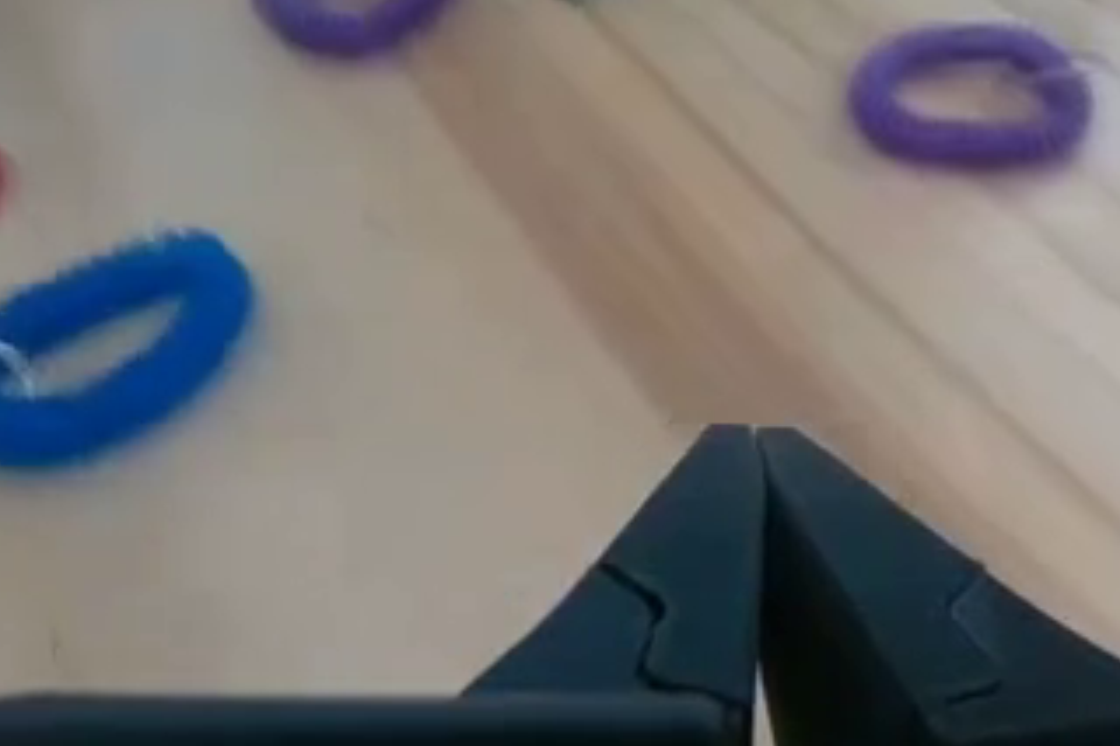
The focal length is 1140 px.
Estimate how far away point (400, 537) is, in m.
0.18
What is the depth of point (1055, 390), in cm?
19.9
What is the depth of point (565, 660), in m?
0.06
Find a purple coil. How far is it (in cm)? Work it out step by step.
Location: (964, 145)
Endpoints: (848, 96), (1090, 96)
Apparent size = 1090 - 848 = 242 px
Actual size ~ 5.3 cm
Distance = focal length * actual size / apparent size = 1140 * 5.3 / 242 = 25.0 cm
